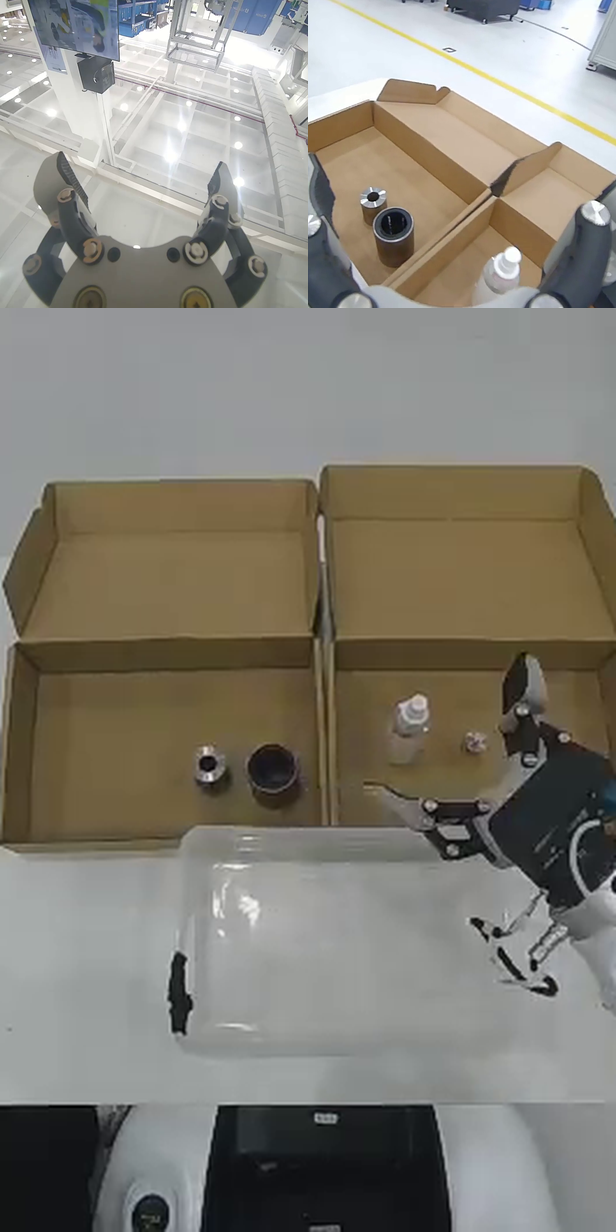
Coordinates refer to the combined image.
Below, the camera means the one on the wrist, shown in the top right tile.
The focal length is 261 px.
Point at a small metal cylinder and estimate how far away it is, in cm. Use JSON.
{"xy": [374, 202], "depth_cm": 38.0}
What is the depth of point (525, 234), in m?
0.375
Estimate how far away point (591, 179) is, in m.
0.504
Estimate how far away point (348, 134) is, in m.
0.541
